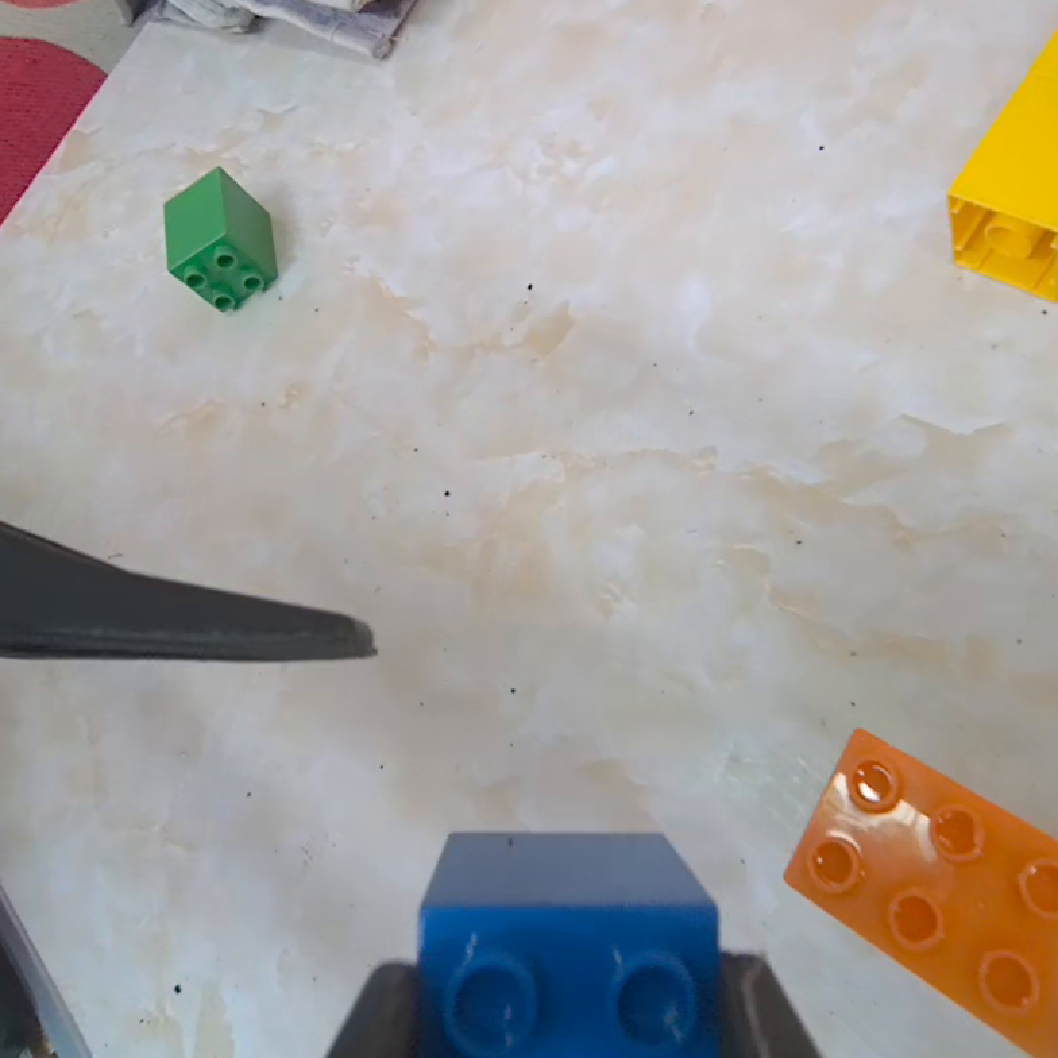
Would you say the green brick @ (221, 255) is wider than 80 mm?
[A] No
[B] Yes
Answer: [A]
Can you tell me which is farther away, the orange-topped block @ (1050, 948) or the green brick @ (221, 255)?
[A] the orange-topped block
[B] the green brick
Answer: [B]
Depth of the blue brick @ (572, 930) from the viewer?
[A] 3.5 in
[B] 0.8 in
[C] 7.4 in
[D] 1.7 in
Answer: [A]
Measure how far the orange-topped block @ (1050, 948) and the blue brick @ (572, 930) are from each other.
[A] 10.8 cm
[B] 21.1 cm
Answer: [A]
